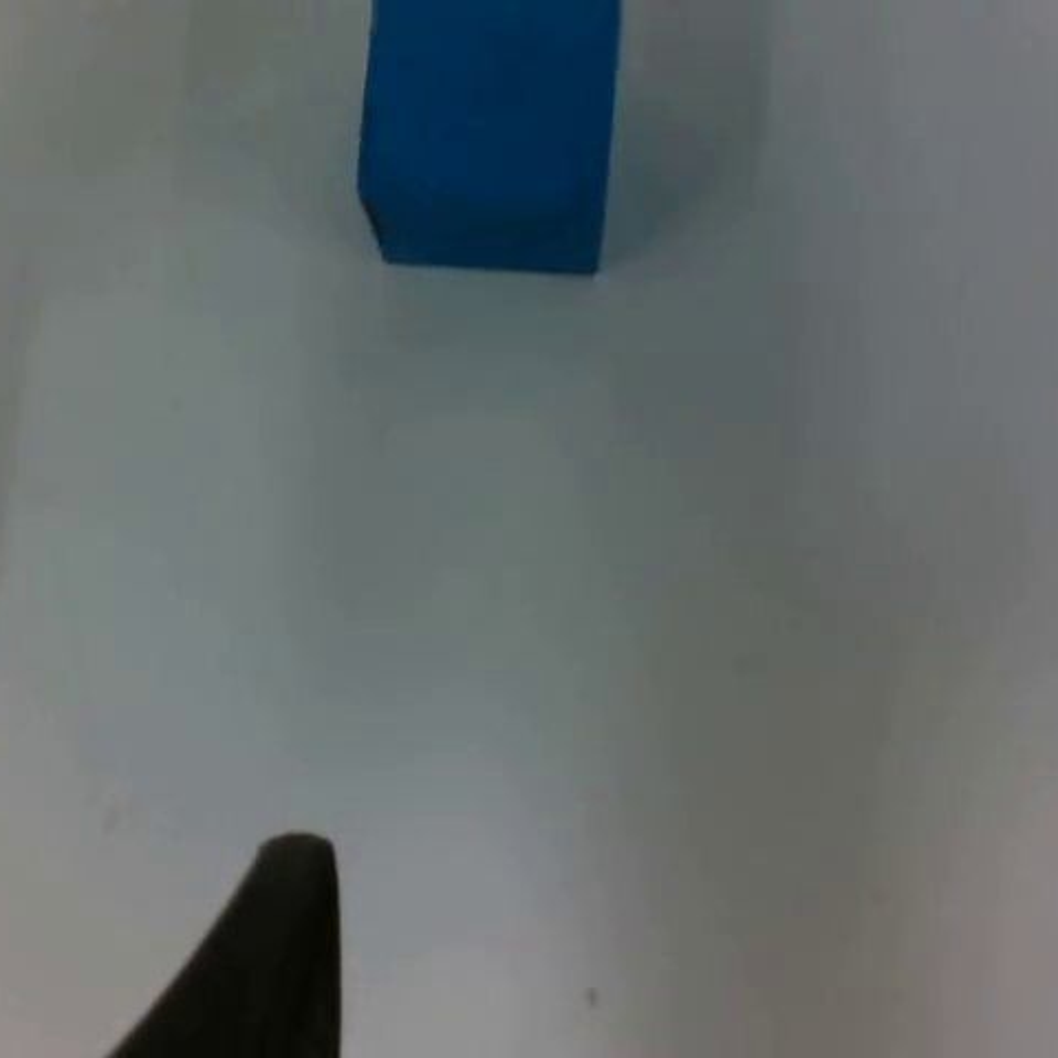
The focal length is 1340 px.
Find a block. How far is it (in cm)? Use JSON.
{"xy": [490, 128], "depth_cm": 24.8}
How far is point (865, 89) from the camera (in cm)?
29.4
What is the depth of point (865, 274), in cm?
29.1
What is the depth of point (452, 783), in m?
0.29
